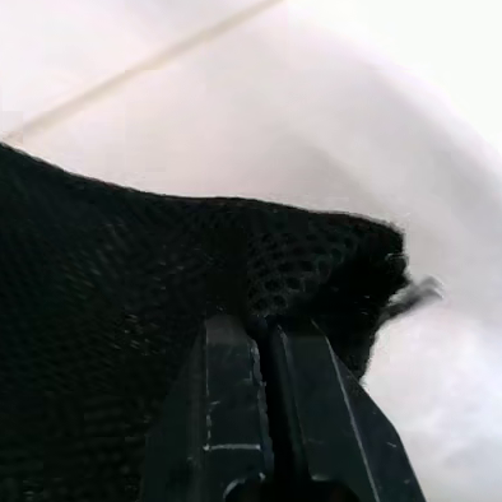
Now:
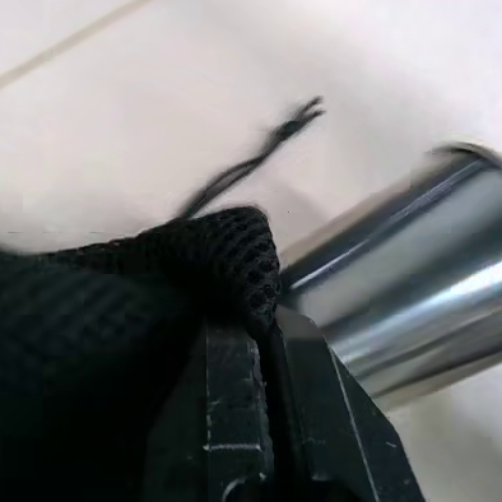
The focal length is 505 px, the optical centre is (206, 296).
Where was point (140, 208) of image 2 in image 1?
hidden
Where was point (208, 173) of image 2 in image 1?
hidden
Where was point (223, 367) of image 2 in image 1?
on the gripper
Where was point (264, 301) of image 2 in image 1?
on the gripper
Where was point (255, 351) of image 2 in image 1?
on the gripper
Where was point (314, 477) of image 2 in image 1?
on the gripper
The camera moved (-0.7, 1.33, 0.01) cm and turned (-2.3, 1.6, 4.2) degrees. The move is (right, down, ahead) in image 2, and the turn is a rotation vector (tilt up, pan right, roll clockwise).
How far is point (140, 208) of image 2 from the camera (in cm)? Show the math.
Same point in image 1: hidden, so can't triangulate
Estimated depth: about 17.2 cm
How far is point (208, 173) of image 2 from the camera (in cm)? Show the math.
Same point in image 1: hidden, so can't triangulate
Estimated depth: about 19.0 cm
